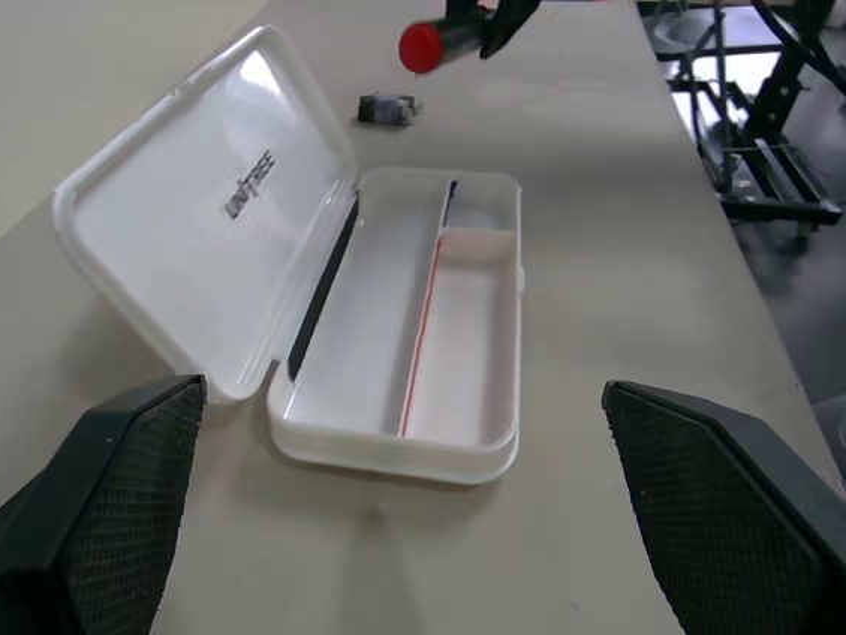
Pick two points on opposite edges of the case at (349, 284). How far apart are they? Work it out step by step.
Real span ≈ 15.4 cm
Edge pixels: (117, 136), (519, 393)
Span in the image = sqrt((519 - 117)^2 + (393 - 136)^2) = 477 px
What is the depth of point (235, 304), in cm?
21.6
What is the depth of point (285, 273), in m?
0.248
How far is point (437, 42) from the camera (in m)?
0.304
